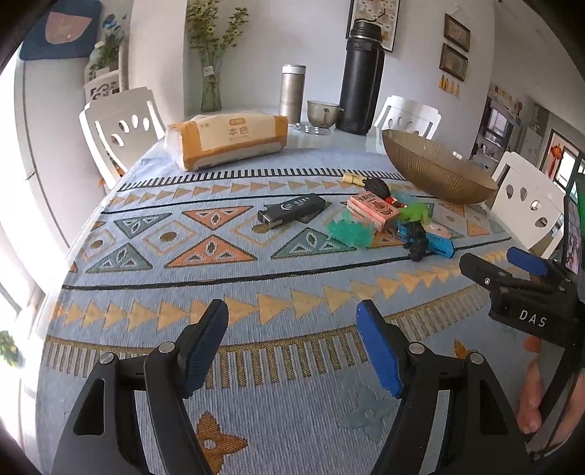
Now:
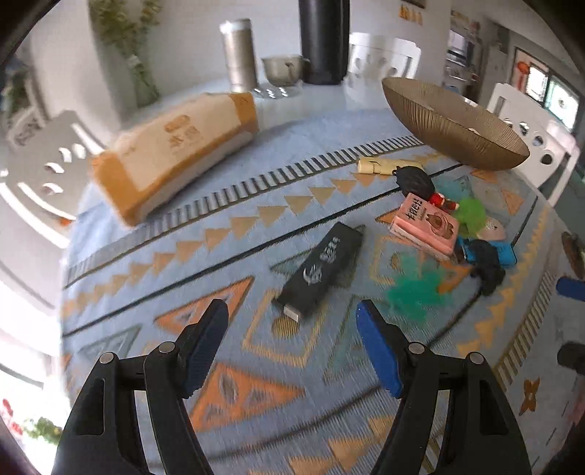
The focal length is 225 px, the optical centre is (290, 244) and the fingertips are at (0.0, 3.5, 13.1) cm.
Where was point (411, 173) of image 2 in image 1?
[374, 181]
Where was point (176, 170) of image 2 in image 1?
[227, 148]
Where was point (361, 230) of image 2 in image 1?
[328, 204]
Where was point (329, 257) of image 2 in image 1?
[299, 203]
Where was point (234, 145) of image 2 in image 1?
[267, 148]
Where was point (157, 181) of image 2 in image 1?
[214, 150]
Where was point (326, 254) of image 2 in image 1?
[298, 202]
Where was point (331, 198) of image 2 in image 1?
[317, 188]
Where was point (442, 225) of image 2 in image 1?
[383, 208]
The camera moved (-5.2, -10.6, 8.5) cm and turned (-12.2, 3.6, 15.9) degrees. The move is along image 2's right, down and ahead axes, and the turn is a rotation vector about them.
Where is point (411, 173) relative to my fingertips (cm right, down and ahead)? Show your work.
Same point in image 1: (374, 181)
Lens distortion: too large to triangulate
Depth by eye ≈ 18.3 cm
Right of the camera ≈ 11.5 cm
Down from the camera ≈ -6.7 cm
From the fingertips = (right, down, depth) - fingertips = (11.5, -6.7, 18.3) - (0.0, 3.5, 13.1) = (11.5, -10.2, 5.2) cm
Would closing now pinch that exact spot? no
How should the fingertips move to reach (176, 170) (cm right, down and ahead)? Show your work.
Same point in image 1: (227, 148)
Lens distortion: noticeable, but triangulation still works here
Without the rotation = (227, 148) rotated by (12.2, -3.6, -15.9) degrees = (168, 109)
Shift in y = 109 - 170 = -61 px
Pixels from centre = 109 - 244 = -135 px
Depth = (focal length · move down - pixels from centre · move ahead) / shift = (225 · (-10.6) - (-135) · 8.5) / (-61) = (-2385 - (-1147.5)) / (-61) = -1237.5 / (-61) = 20.3 cm
Right of the camera ≈ -11.8 cm
Down from the camera ≈ -7.6 cm
From the fingertips = (right, down, depth) - fingertips = (-11.8, -7.6, 20.3) - (0.0, 3.5, 13.1) = (-11.8, -11.1, 7.2) cm
Would closing now pinch that exact spot? no
